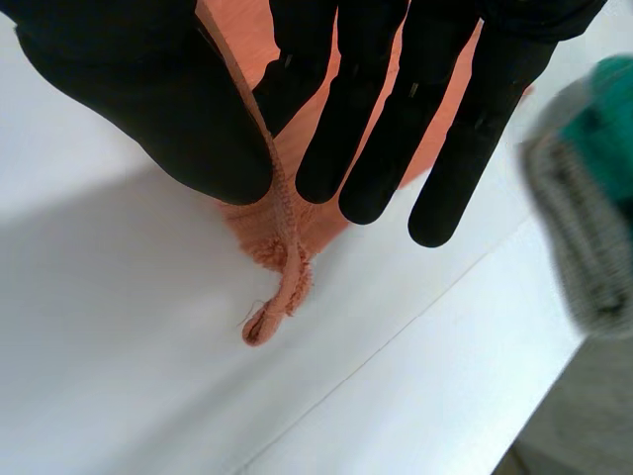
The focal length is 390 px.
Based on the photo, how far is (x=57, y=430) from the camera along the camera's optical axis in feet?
0.57

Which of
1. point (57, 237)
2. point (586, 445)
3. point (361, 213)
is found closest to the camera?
point (361, 213)

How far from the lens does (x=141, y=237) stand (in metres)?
0.20

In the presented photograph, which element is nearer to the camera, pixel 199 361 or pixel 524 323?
pixel 199 361

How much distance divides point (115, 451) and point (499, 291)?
0.913ft

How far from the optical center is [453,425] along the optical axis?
26.5 cm

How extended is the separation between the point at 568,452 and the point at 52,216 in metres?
1.38

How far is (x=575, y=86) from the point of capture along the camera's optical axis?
42.0 centimetres

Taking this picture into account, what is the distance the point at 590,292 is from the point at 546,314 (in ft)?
0.13

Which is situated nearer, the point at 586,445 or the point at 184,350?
the point at 184,350

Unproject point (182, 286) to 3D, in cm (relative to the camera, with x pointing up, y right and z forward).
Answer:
(-2.7, -6.8, 20.4)

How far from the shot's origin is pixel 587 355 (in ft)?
2.91

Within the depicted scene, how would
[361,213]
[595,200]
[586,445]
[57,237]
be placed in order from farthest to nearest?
[586,445], [595,200], [57,237], [361,213]

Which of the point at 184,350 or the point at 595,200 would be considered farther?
the point at 595,200

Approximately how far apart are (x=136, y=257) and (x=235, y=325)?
62 mm

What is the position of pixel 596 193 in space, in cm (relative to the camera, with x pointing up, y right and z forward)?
(3.2, 21.9, 29.8)

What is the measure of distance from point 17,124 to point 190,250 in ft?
0.32

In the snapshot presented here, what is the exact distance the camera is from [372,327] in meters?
0.25

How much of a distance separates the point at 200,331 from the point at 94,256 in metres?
0.06

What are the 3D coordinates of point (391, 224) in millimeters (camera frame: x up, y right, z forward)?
(7, 53, 267)

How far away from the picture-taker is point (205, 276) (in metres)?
0.21

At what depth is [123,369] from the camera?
0.19 m

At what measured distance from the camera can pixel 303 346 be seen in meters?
0.23
